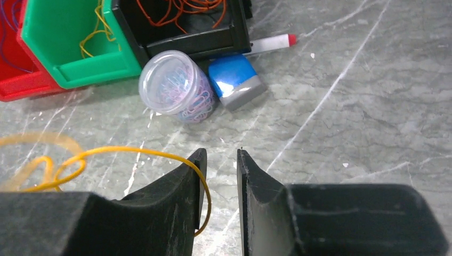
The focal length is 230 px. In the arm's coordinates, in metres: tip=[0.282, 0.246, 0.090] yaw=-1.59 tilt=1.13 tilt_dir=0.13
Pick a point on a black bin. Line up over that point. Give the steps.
Black bin: pixel (209, 42)
Going straight down, the gripper lands at: (251, 165)
Error right in the image ≈ -0.028 m
Error up in the image ≈ 0.114 m
Image right, in the arm's axes = (cos(yaw), sin(yaw)) = (cos(-1.59), sin(-1.59)) = (-0.019, -1.000)
Image up, in the arm's axes = (-sin(yaw), cos(yaw)) = (1.000, -0.019)
Move = error right * image right + error up * image up = -0.028 * (-0.019, -1.000) + 0.114 * (1.000, -0.019) = (0.115, 0.026) m
Goal = tip + move = (0.282, 0.246) + (0.115, 0.026) = (0.397, 0.272) m
Distance to move = sqrt(0.115^2 + 0.026^2) = 0.118 m
Lined up before moving (within 0.02 m)? 0.118 >= 0.02, so no
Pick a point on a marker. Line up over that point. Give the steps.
Marker: pixel (283, 41)
Going straight down, the gripper lands at: (251, 165)
Error right in the image ≈ 0.039 m
Error up in the image ≈ 0.120 m
Image right, in the arm's axes = (cos(yaw), sin(yaw)) = (cos(-1.59), sin(-1.59)) = (-0.019, -1.000)
Image up, in the arm's axes = (-sin(yaw), cos(yaw)) = (1.000, -0.019)
Move = error right * image right + error up * image up = 0.039 * (-0.019, -1.000) + 0.120 * (1.000, -0.019) = (0.119, -0.041) m
Goal = tip + move = (0.282, 0.246) + (0.119, -0.041) = (0.401, 0.205) m
Distance to move = sqrt(0.119^2 + (-0.041)^2) = 0.126 m
Lined up before moving (within 0.02 m)? 0.126 >= 0.02, so no
